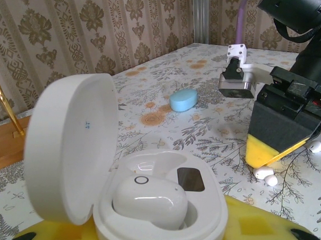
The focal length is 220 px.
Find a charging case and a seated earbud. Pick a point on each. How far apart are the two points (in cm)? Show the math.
Charging case: at (202, 215), depth ≈ 5.8 cm
Seated earbud: at (149, 203), depth ≈ 5.7 cm
Difference in the image plane ≈ 1.4 cm
Depth difference = 5.8 - 5.7 = 0.1 cm
Straight-line distance = sqrt(difference in the image plane^2 + depth difference^2) = sqrt(1.4^2 + 0.1^2) = 1.4 cm
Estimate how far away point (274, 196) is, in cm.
23.5
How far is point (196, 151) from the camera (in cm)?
31.1
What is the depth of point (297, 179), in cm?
24.9
